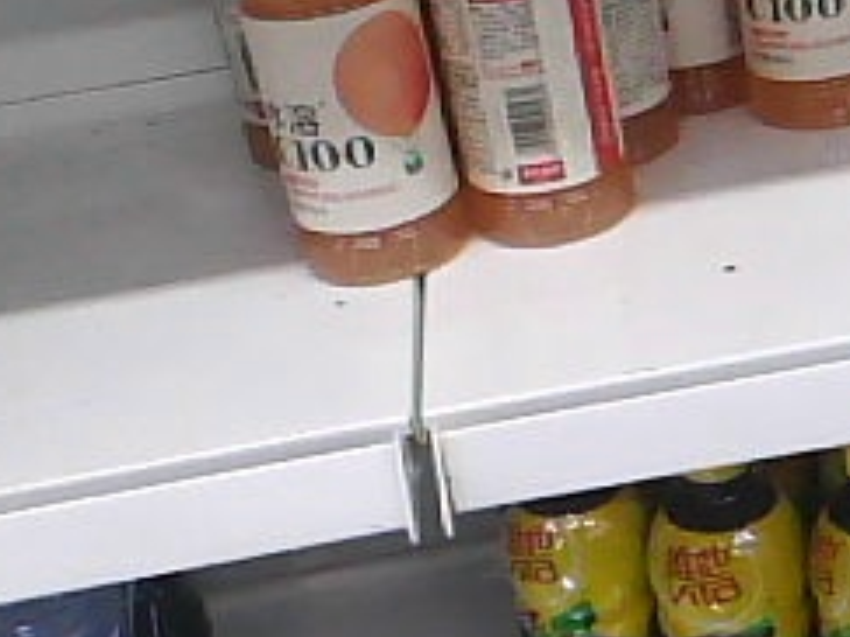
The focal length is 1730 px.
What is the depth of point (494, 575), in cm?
97.0
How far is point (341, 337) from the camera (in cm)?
61.0
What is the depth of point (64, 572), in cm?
54.8
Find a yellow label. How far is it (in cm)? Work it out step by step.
Location: (582, 561)
Endpoints: (520, 610), (648, 589)
Size in the image = √((648 − 520)² + (610 − 589)²) = 130 px
True size ≈ 5.6 cm
Distance from the camera = focal length × true size / size in the image = 1730 × 5.6 / 130 = 74.5 cm
